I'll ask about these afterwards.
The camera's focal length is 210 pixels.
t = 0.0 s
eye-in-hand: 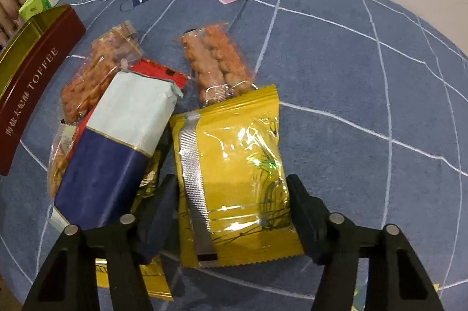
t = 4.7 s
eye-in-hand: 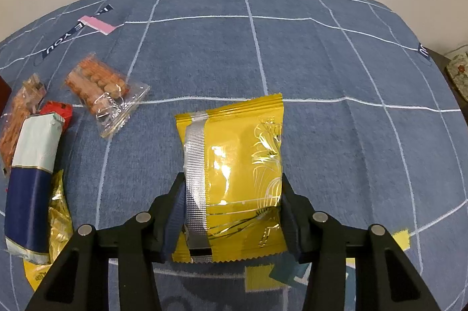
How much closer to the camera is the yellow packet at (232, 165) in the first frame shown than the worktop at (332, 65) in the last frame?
7.9 cm
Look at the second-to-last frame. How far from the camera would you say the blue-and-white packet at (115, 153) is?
9.8 cm
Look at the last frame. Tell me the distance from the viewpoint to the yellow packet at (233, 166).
10.6 cm
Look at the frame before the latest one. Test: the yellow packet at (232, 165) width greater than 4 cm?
Yes
